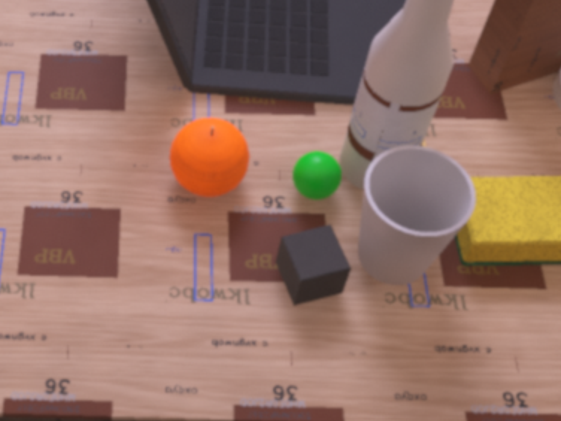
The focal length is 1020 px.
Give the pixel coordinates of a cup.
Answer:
(414, 203)

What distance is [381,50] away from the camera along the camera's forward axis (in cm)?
74.8

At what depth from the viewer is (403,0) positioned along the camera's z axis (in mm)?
971

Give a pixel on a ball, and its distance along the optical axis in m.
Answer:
(317, 175), 0.820 m

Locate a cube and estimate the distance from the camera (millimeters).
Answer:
(312, 264), 770 millimeters

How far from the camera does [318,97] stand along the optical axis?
35.41 inches

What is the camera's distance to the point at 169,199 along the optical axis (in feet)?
2.736

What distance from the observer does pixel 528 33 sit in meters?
0.877

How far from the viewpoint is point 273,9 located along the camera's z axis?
0.947 metres
